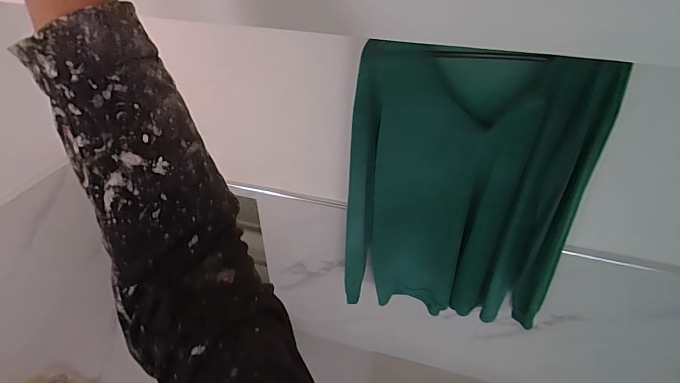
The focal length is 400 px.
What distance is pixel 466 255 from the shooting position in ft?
2.987

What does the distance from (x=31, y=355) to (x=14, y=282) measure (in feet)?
0.743

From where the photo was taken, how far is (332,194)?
916 millimetres

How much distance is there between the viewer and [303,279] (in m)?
1.244

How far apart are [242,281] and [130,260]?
71 mm

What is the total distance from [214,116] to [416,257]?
60.9cm

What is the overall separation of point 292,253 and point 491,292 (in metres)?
0.585

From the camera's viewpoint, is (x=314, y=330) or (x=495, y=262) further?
(x=314, y=330)

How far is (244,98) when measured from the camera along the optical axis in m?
0.892

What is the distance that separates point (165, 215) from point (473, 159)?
664 mm

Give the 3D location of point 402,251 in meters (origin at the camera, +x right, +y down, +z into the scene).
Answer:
(0.165, 0.158, 1.056)

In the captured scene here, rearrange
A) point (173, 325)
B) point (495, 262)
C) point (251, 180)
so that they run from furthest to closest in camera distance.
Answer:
point (251, 180), point (495, 262), point (173, 325)

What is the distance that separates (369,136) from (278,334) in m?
0.573

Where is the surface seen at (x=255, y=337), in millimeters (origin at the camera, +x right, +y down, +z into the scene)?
(-51, 87, 239)

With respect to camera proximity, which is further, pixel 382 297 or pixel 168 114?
pixel 382 297

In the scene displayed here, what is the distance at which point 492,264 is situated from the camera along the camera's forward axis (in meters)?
0.926

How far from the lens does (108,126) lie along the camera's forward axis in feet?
0.786

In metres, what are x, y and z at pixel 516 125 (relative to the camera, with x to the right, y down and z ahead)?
(0.319, -0.119, 0.720)

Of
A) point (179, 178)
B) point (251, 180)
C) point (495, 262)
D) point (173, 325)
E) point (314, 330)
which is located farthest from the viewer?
point (314, 330)

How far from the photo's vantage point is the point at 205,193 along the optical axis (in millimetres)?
269

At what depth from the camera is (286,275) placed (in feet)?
4.160

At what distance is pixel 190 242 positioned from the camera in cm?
26.3

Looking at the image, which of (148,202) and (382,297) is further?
(382,297)
